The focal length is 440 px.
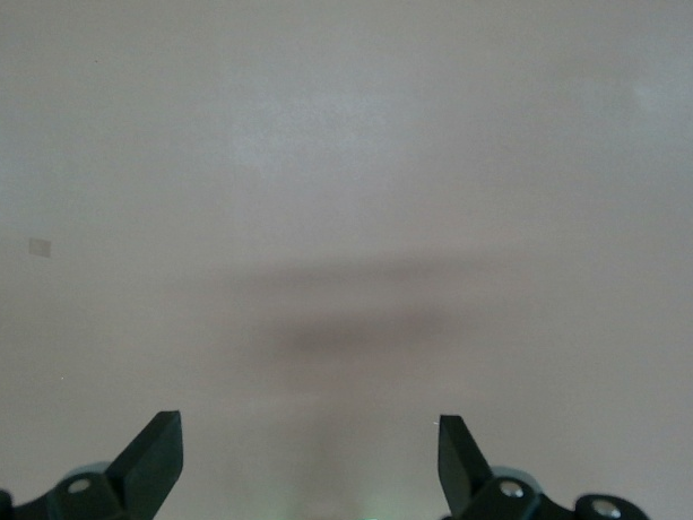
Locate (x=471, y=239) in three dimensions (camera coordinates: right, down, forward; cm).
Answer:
(17.6, -2.9, 61.6)

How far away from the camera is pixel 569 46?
1.892 ft

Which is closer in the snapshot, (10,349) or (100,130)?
(100,130)

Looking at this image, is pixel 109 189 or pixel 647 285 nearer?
pixel 109 189

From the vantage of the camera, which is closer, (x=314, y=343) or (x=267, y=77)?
(x=267, y=77)

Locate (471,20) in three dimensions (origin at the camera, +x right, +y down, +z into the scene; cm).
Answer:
(16.3, -31.0, 56.7)

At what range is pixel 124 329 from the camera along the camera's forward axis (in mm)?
621

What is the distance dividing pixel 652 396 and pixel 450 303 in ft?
1.17

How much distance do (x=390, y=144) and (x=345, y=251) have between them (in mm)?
158

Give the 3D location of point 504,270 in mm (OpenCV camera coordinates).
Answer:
(226, 16, 626)

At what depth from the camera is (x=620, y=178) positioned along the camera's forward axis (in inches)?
23.99

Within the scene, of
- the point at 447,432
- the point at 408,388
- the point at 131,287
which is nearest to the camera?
the point at 447,432

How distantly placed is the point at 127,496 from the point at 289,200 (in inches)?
19.83

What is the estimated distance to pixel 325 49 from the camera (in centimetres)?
56.6

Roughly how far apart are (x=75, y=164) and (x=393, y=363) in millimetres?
520

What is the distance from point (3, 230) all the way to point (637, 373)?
0.94m

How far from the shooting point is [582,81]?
58.5 centimetres

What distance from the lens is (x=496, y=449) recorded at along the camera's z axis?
2.211 ft

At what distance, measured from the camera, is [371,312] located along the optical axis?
629 millimetres

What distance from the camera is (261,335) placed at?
2.064 feet

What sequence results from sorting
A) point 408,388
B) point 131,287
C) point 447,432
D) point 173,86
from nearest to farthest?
point 447,432
point 173,86
point 131,287
point 408,388

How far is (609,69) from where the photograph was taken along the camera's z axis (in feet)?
1.92

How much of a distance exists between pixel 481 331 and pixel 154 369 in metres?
0.48
